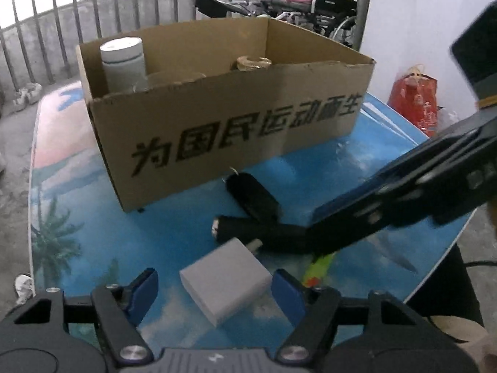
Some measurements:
Question: Is this statement false or true: the white charger block near (x=225, y=290) is not to the right of the white flask?
Answer: false

Question: Filling the blank in 'the white flask is to the ___ of the white charger block near (x=225, y=290)', which word makes it false, right or left?
Answer: right

